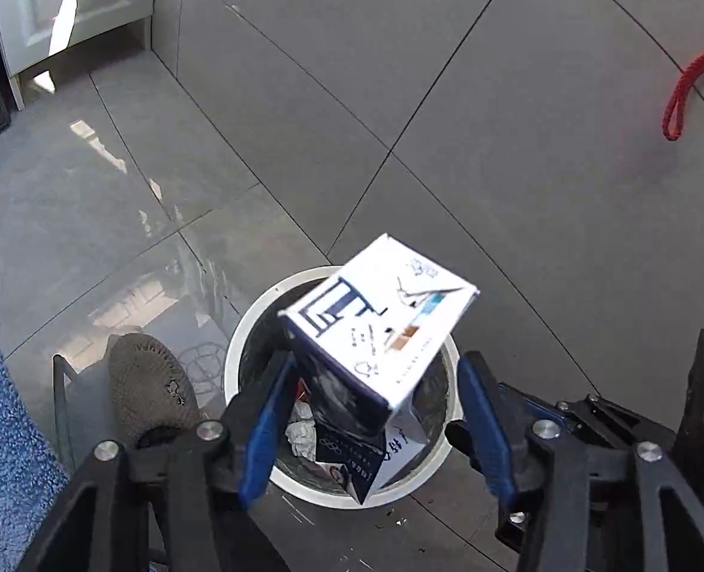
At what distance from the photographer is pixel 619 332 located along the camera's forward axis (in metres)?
0.34

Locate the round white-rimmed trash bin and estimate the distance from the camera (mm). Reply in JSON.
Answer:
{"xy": [252, 339], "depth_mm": 353}

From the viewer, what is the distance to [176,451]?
0.235ft

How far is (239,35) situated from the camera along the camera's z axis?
1.619 feet

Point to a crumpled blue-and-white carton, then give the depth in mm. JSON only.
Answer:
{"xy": [378, 333], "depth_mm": 90}

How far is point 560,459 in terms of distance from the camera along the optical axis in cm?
6.4

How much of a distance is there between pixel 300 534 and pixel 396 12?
73.3cm

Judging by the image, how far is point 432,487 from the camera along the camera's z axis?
600 mm

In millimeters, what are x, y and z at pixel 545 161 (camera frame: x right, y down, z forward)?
(183, -117, 300)

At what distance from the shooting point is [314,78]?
0.45 m

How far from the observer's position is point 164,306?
0.57 meters

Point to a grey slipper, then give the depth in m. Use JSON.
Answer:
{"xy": [150, 390], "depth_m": 0.458}

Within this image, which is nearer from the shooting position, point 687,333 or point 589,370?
point 687,333

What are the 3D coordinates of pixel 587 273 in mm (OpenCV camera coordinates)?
(249, -10, 333)

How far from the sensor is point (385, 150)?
1.445 ft

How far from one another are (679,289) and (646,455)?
1.042 ft

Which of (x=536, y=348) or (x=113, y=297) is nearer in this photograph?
(x=536, y=348)

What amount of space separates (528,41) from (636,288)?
26.5cm

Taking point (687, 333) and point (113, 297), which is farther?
point (113, 297)

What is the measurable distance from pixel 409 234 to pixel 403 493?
1.100ft
